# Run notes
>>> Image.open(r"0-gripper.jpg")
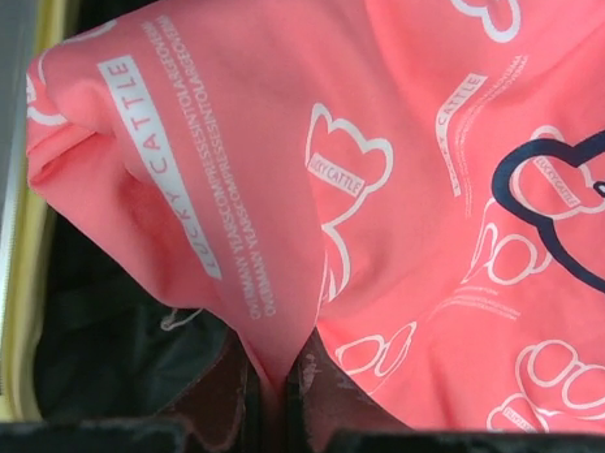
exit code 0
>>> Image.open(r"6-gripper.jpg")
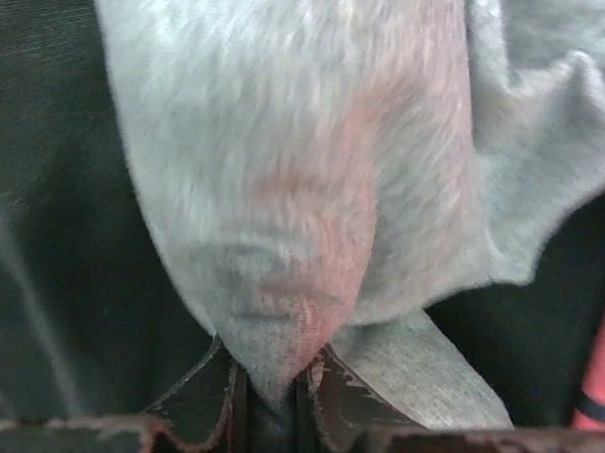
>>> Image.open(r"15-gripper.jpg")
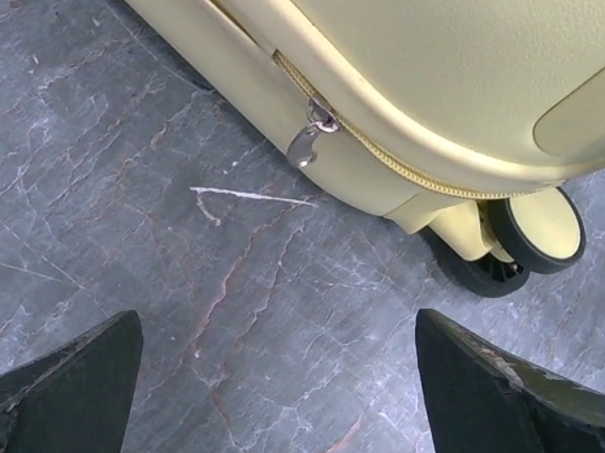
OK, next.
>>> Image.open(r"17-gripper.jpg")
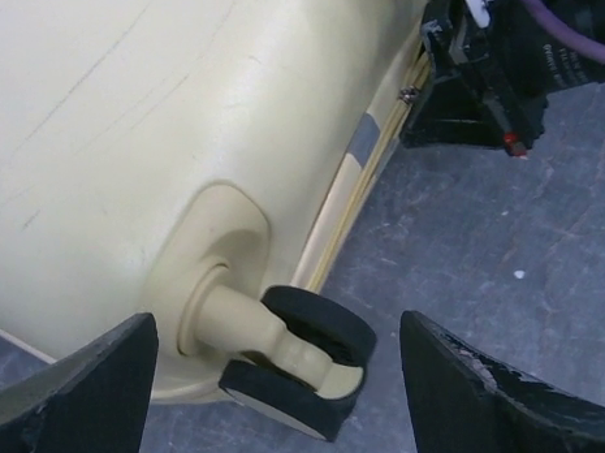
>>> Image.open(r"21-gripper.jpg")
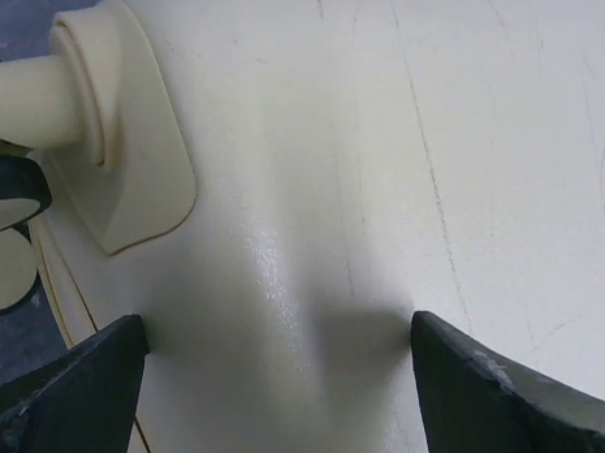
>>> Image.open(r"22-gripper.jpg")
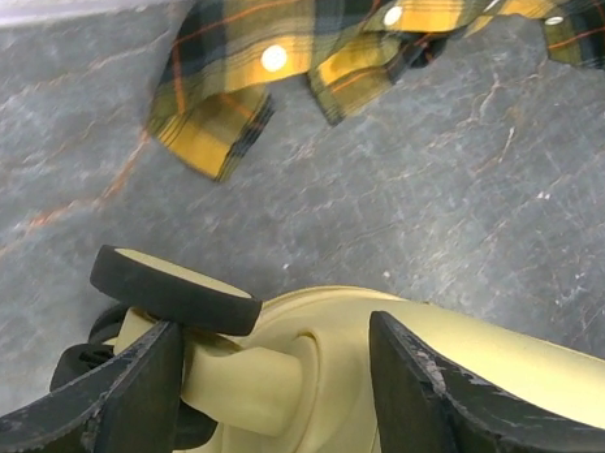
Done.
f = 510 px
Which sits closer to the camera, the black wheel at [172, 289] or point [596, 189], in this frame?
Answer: the black wheel at [172, 289]
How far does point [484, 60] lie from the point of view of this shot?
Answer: approximately 429 mm
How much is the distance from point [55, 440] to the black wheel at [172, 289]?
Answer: approximately 82 mm
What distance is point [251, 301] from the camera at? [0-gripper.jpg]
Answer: approximately 115 mm
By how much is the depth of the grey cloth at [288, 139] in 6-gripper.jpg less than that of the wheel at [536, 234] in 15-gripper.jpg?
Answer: 161 mm
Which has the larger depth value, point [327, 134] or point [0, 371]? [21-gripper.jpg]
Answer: point [0, 371]
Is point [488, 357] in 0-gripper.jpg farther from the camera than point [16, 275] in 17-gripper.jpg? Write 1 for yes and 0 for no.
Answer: 1
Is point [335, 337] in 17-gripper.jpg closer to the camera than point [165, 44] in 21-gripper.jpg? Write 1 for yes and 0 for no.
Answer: 0
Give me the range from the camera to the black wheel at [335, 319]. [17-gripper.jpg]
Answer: approximately 205 mm
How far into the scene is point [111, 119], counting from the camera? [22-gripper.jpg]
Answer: approximately 323 mm
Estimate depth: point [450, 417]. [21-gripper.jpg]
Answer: approximately 109 mm
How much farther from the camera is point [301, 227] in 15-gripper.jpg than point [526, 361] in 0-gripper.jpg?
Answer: 40 mm
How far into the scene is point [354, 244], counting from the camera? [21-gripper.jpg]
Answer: approximately 146 mm
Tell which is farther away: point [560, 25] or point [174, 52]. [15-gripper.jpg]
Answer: point [174, 52]
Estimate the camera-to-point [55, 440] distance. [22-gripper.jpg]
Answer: approximately 61 mm
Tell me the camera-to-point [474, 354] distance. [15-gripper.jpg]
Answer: approximately 106 mm
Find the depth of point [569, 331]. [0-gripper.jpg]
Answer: approximately 237 mm
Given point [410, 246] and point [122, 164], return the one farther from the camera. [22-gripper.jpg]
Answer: point [410, 246]
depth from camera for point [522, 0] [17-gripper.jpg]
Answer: approximately 250 mm
